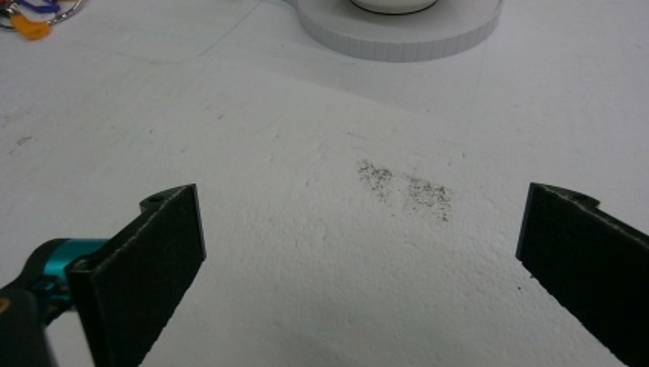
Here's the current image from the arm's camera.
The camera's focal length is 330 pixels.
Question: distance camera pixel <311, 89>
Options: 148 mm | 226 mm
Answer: 226 mm

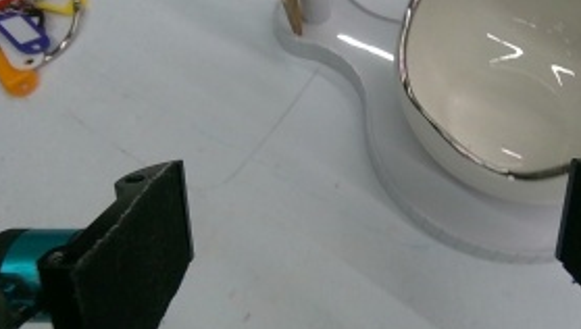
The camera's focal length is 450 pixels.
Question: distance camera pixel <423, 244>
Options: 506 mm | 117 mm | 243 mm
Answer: 243 mm

